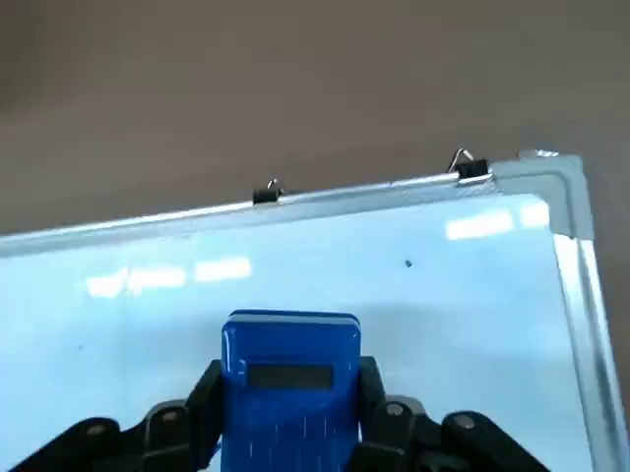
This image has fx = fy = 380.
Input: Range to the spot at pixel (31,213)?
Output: It's 28.5 cm away.
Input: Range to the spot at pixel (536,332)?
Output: It's 19.8 cm away.
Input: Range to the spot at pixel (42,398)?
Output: It's 25.7 cm away.
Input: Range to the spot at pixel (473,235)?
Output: It's 20.9 cm away.
